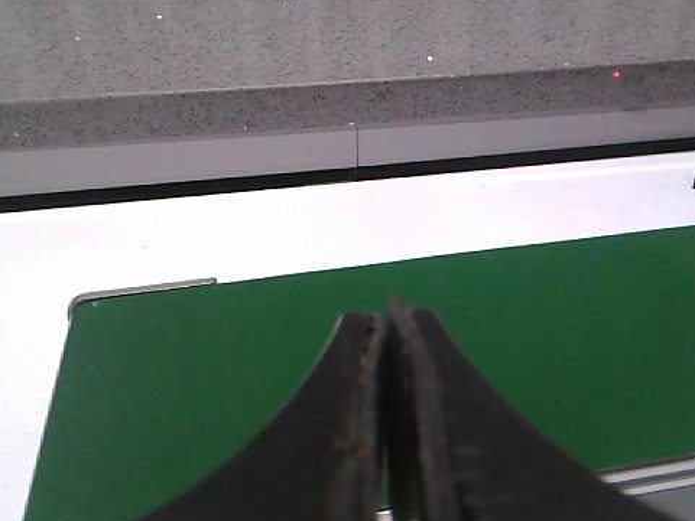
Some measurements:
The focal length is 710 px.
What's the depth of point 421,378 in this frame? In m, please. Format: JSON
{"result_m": 0.095}
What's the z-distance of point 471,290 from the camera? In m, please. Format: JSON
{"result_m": 0.398}
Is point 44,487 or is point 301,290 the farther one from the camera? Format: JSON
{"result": "point 301,290"}
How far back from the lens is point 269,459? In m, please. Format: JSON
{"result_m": 0.073}
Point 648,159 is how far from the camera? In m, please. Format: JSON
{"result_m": 0.616}
